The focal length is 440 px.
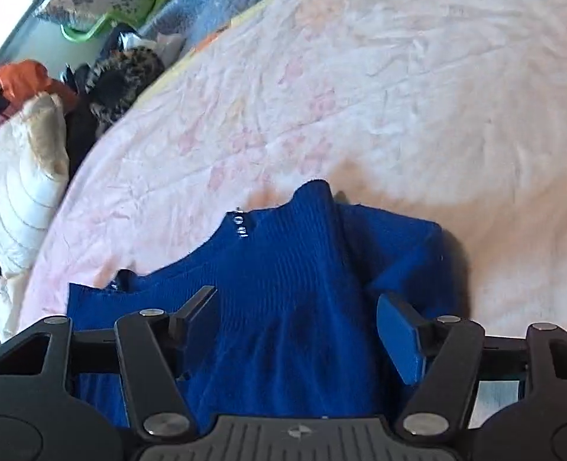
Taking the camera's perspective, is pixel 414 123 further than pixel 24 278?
No

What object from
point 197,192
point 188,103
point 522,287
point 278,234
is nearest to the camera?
point 522,287

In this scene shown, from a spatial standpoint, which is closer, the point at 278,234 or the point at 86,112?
the point at 278,234

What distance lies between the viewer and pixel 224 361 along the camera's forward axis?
0.761 feet

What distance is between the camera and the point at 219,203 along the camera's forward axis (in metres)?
0.329

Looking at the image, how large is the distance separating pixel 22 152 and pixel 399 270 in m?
0.775

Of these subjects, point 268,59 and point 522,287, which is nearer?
point 522,287

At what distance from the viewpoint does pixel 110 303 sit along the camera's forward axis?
0.384 m

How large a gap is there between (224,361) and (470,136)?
0.562 feet

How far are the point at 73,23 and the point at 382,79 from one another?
218.8 centimetres

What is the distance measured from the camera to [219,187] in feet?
1.106

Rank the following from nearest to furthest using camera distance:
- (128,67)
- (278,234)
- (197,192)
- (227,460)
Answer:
(227,460) < (278,234) < (197,192) < (128,67)

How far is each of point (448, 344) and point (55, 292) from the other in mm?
573

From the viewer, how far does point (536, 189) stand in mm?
156

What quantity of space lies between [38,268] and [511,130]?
0.739m

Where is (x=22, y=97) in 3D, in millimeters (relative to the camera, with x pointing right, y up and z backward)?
(-617, 298, -870)

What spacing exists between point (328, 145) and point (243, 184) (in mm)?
77

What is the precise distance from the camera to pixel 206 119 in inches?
16.06

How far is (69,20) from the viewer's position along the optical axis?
1.850 meters

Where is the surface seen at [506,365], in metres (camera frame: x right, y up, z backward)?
(0.045, -0.029, -0.079)

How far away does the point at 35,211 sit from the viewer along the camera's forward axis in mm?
705

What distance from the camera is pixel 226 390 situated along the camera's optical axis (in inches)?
8.69

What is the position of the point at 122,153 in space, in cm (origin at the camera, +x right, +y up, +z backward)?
(-21.6, 10.0, -55.7)
